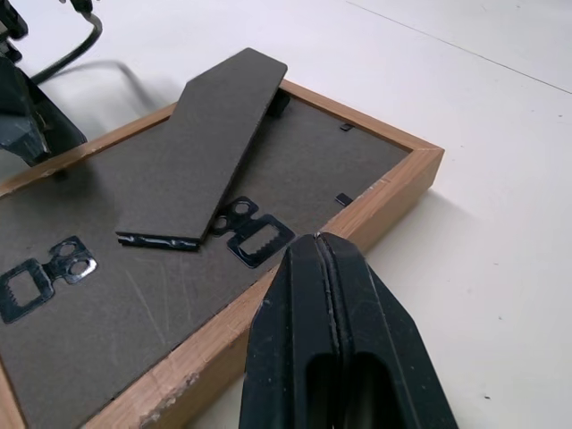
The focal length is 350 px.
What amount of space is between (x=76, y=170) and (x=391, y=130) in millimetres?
143

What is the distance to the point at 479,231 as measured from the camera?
5.98 inches

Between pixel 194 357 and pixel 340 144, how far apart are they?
10.8 centimetres

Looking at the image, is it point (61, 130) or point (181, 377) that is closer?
point (181, 377)

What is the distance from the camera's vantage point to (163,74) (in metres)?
0.258

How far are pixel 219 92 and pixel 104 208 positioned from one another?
8.0 centimetres

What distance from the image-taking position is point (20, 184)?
150 millimetres

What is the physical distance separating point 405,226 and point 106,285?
0.123 meters

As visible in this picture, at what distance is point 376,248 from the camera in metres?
0.154

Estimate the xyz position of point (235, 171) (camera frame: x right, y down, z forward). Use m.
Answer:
(-0.019, -0.018, 0.144)

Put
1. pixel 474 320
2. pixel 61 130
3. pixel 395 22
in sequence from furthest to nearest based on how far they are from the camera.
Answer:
pixel 395 22 > pixel 61 130 > pixel 474 320

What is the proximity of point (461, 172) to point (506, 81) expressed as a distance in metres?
0.101

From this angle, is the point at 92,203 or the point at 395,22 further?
the point at 395,22

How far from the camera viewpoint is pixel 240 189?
14.4 centimetres

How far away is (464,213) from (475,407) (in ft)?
0.274

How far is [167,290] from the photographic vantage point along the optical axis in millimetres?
112

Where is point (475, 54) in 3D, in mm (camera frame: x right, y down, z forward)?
(139, -116, 256)

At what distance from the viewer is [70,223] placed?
136 mm

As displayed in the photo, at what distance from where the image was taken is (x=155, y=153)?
5.91 inches

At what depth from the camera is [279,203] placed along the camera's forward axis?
0.449 ft

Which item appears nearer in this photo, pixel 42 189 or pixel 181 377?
pixel 181 377

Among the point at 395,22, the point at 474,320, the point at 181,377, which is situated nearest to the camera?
the point at 181,377

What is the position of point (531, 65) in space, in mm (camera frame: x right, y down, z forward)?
(171, -103, 243)
